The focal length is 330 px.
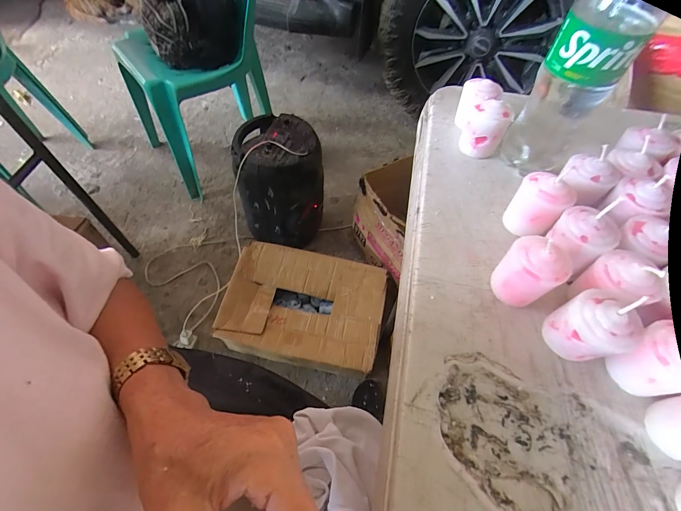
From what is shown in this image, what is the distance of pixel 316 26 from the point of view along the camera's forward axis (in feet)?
4.413

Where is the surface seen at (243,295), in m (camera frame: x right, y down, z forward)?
(-0.272, 0.111, 0.924)

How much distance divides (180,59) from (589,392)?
1.335m

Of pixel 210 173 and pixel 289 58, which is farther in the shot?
pixel 289 58

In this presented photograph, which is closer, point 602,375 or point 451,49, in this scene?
point 602,375

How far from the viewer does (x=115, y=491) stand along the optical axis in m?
0.190

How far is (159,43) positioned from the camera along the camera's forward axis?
3.567 feet

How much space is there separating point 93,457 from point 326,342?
676 mm

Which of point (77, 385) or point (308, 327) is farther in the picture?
point (308, 327)

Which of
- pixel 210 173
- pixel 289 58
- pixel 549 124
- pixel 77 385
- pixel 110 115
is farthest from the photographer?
pixel 289 58

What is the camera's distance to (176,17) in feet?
3.421

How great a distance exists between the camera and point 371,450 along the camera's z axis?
1.154 ft

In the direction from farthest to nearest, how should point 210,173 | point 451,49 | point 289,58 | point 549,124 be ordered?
point 289,58 > point 210,173 > point 451,49 > point 549,124

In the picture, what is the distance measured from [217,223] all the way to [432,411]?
1186 millimetres

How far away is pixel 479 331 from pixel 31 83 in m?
1.787

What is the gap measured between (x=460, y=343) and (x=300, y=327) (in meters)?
0.676

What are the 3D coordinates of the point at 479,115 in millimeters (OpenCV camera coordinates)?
(129, -130, 305)

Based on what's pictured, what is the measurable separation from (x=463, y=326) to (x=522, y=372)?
46 millimetres

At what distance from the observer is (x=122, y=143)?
153.6 centimetres

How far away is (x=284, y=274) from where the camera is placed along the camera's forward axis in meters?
0.958

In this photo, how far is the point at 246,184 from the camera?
92.5 centimetres

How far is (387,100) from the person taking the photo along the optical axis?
1.586m

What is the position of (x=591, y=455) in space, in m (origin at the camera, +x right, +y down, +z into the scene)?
(0.150, 0.120, 0.198)
